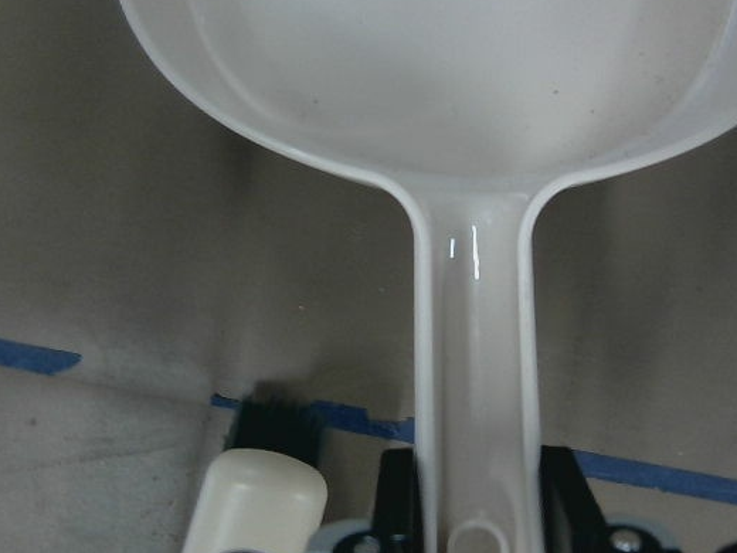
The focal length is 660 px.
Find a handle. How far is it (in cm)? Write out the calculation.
Position in the image: (475, 370)
Edge pixels: (415, 394), (536, 390)
Apparent span = sqrt((536 - 415)**2 + (394 - 390)**2) = 121 px
Actual span ~ 2.9 cm
Depth = focal length * actual span / apparent span = 660 * 2.9 / 121 = 15.8 cm
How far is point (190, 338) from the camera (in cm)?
25.6
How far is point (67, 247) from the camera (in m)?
0.253
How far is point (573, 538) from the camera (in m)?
0.122
